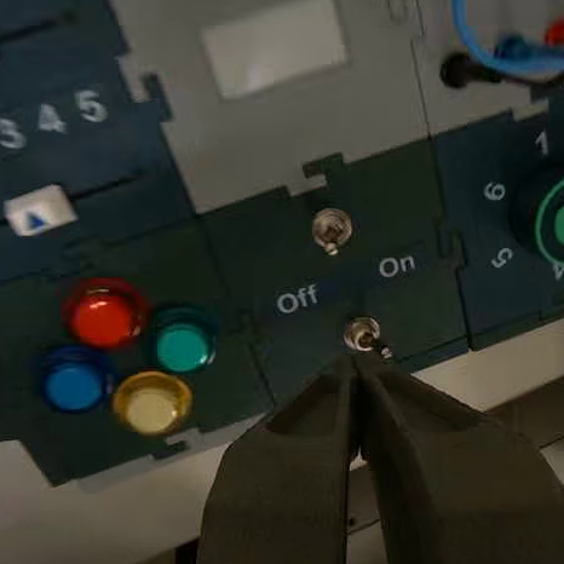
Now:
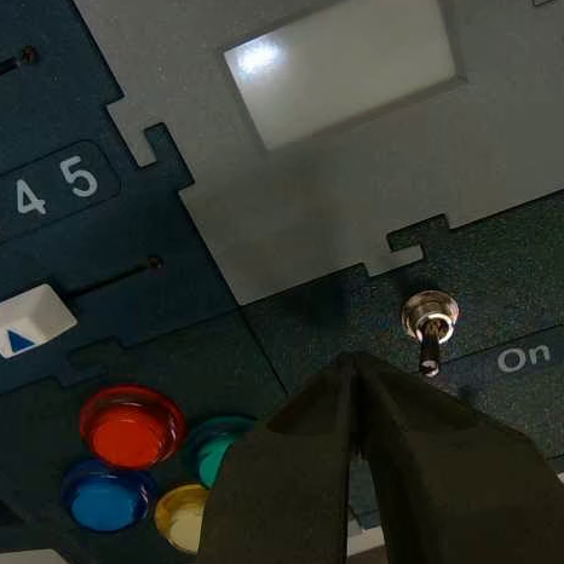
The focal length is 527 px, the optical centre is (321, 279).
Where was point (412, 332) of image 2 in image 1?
[318, 240]
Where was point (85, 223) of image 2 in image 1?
[90, 142]
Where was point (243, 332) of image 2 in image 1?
[198, 235]
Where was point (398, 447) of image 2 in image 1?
on the gripper
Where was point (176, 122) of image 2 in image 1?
[164, 73]
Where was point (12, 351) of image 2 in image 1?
[27, 230]
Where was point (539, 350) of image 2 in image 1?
[407, 260]
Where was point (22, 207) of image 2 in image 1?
[42, 125]
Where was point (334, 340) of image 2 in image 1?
[264, 246]
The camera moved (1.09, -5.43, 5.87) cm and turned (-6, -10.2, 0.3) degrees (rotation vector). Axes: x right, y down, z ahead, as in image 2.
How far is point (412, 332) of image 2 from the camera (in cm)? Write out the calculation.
In image 1: (318, 240)
Lens distortion: small
Corrected for the turn = (318, 240) rotated by (6, 10.2, -0.3) degrees = (413, 182)
Parallax in y = 182 − 332 = -150 px
Pixels from centre = 182 − 279 = -97 px
Depth = (focal length × move down − pixels from centre × move ahead) / parallax = (527 × (-5.43) − (-97) × 5.87) / (-150) = (-2861.61 − (-569.39)) / (-150) = -2292.22 / (-150) = 15.3 cm
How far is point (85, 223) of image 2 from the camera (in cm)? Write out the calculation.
In image 1: (90, 142)
Lens distortion: small
Corrected for the turn = (90, 142) rotated by (6, 10.2, -0.3) degrees = (189, 92)
Parallax in y = 92 − 223 = -131 px
Pixels from centre = 92 − 279 = -187 px
Depth = (focal length × move down − pixels from centre × move ahead) / parallax = (527 × (-5.43) − (-187) × 5.87) / (-131) = (-2861.61 − (-1097.69)) / (-131) = -1763.92 / (-131) = 13.5 cm
